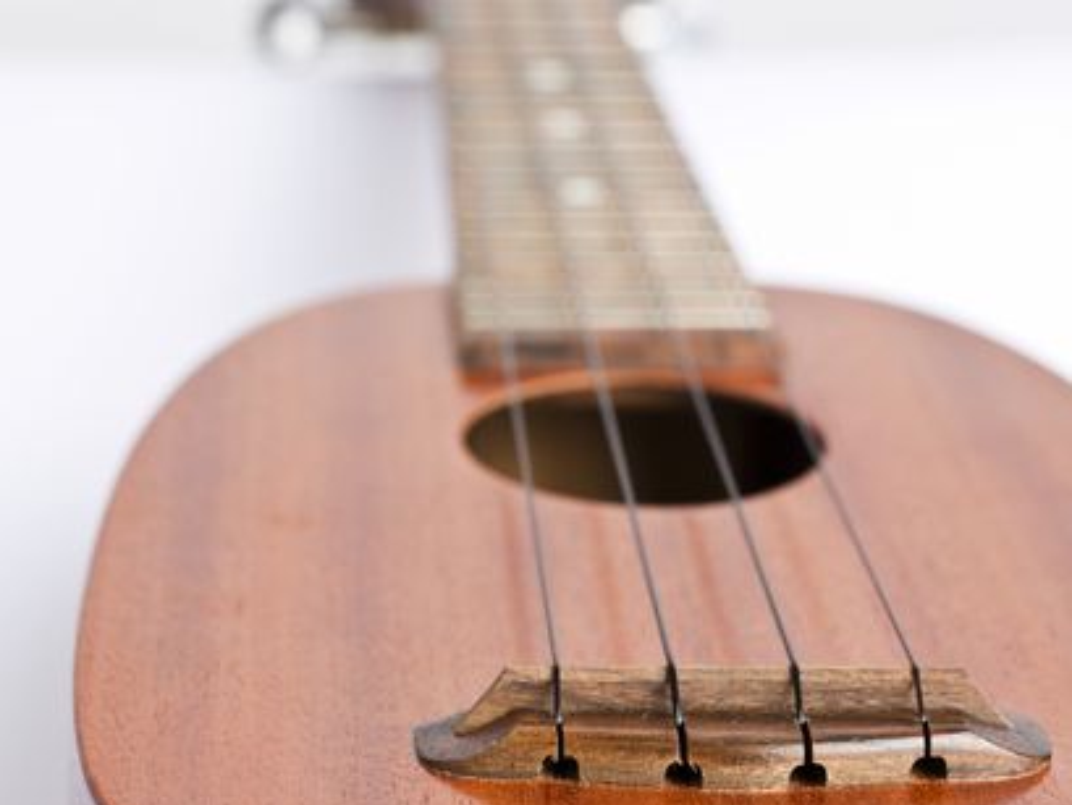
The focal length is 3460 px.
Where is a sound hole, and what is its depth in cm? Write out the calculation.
Position in the image: (646, 447)
Opposite edges: (467, 441), (808, 452)
Apparent size = √((808 − 467)² + (452 − 441)²) = 341 px
Physical size ≈ 5.5 cm
Distance from the camera = focal length × physical size ÷ apparent size = 3460 × 5.5 ÷ 341 = 55.8 cm
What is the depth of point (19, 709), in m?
0.538
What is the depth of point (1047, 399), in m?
0.547
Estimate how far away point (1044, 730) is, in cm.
45.0
